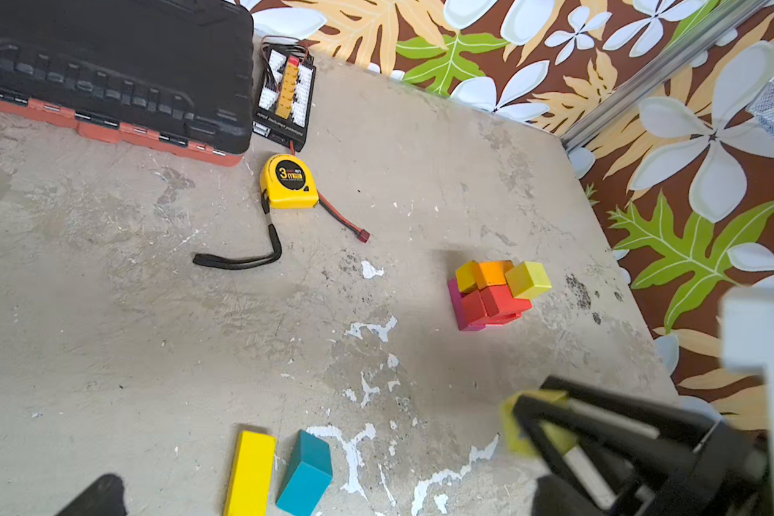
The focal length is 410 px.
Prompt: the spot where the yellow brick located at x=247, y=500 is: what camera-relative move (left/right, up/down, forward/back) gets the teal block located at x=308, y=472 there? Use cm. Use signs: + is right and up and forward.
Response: -4.4, -1.1, -1.7

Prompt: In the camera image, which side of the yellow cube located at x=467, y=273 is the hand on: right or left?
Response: left

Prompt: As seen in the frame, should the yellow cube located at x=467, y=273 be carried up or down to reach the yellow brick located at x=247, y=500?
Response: down

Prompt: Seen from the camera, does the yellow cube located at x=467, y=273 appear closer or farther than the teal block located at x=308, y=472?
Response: farther

